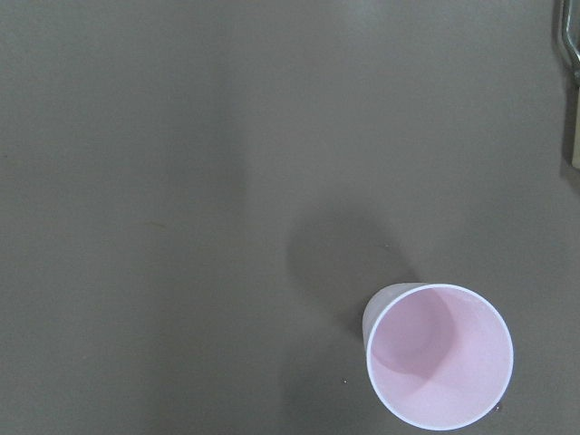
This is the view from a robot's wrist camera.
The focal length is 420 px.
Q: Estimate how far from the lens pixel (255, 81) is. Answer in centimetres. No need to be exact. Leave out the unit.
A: 31
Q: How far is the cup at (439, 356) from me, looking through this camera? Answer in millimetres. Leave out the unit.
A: 287
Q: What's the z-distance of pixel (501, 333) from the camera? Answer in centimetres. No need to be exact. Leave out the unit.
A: 23
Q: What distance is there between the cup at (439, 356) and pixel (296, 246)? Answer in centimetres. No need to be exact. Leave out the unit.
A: 12
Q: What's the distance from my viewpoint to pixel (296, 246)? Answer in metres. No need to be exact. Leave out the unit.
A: 0.30
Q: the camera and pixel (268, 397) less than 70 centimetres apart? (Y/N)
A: Y
